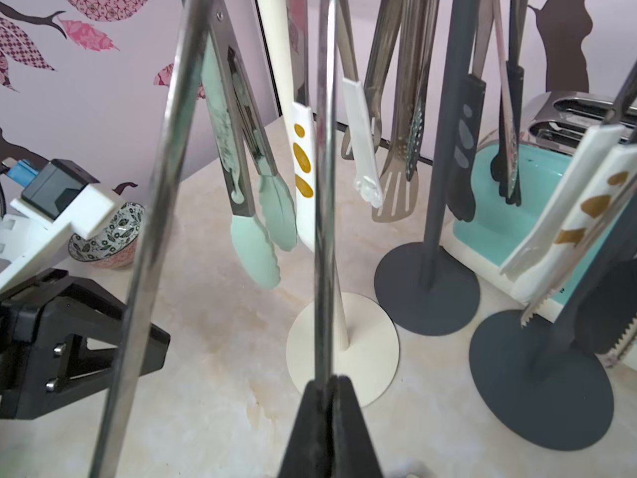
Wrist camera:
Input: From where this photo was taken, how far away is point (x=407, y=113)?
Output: About 244 millimetres from the camera.
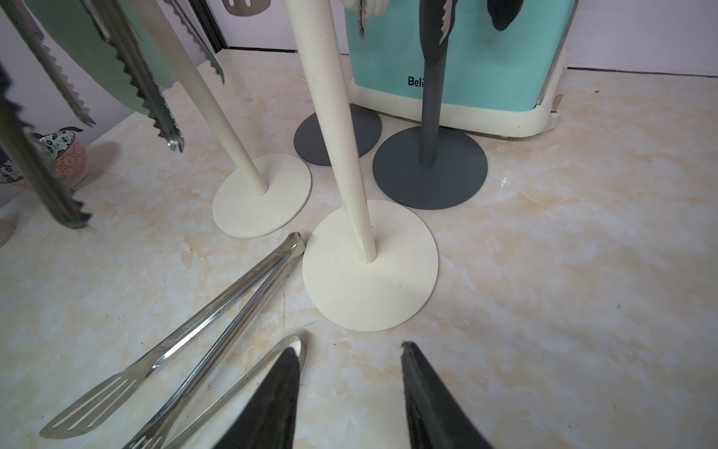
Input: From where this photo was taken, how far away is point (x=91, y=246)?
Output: About 351 millimetres from the camera.
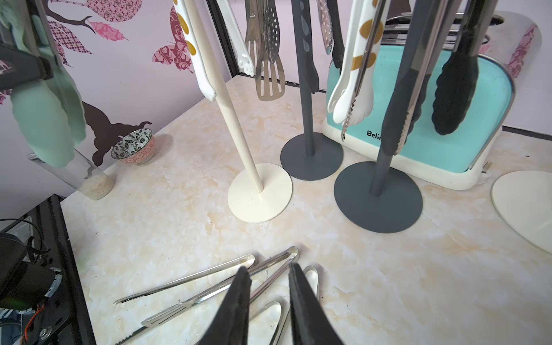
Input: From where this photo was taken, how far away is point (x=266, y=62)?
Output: About 259 millimetres from the camera.
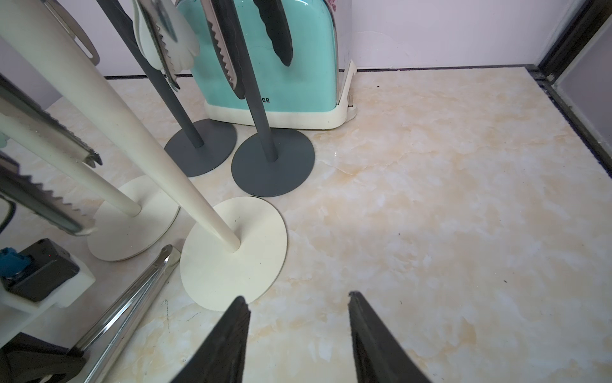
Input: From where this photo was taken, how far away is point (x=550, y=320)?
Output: About 199 millimetres from the camera.
